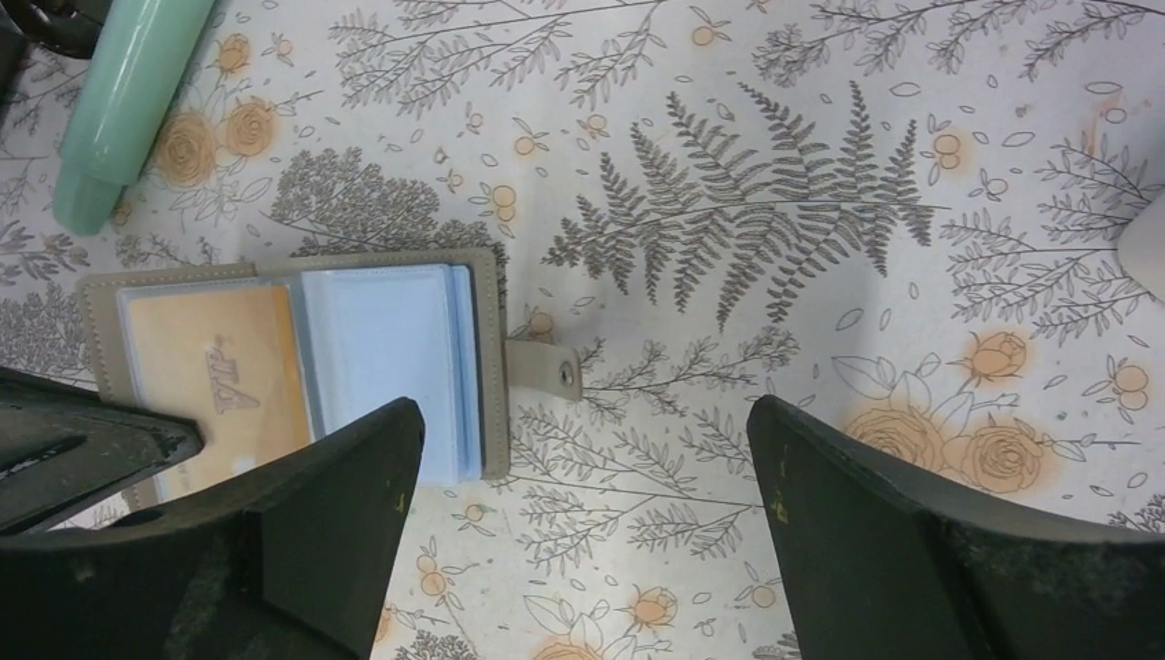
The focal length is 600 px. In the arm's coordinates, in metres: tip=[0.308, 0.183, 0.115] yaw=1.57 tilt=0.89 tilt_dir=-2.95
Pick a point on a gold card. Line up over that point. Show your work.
Gold card: at (212, 337)
Spot straight below the gripper: (645, 378)
Offset right in the picture ≈ -0.163 m
Offset up in the picture ≈ 0.018 m
Picture right, in the arm's axes = (cos(yaw), sin(yaw)) = (cos(1.57), sin(1.57)) = (0.001, 1.000)
Picture up, in the arm's axes = (-sin(yaw), cos(yaw)) = (-1.000, 0.001)
Move = offset right × picture right + offset up × picture up = -0.163 × (0.001, 1.000) + 0.018 × (-1.000, 0.001) = (-0.018, -0.163) m
Goal = tip + move = (0.308, 0.183) + (-0.018, -0.163) = (0.290, 0.020) m
Length of the move = √((-0.018)² + (-0.163)²) = 0.164 m
Lined up before the move (within 0.02 m)? 0.164 ≥ 0.02, so no
